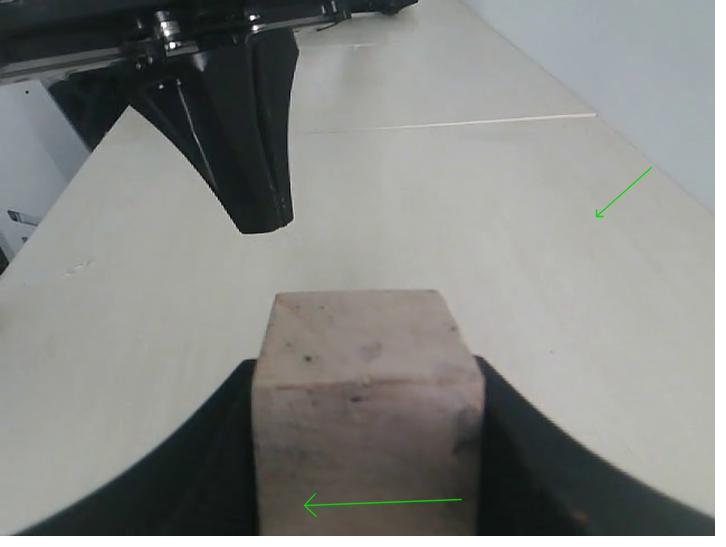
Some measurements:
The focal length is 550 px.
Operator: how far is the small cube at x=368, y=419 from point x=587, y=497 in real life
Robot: Approximately 1.3 inches.
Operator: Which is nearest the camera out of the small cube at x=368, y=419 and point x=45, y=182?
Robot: Looks like the small cube at x=368, y=419.
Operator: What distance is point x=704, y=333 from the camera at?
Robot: Maybe 16.6 inches.
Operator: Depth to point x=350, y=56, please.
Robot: 42.2 inches or so.
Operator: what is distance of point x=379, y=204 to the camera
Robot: It's about 23.7 inches away.
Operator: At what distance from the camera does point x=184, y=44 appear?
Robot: 7.5 inches or so.
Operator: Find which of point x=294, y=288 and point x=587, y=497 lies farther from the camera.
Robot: point x=294, y=288
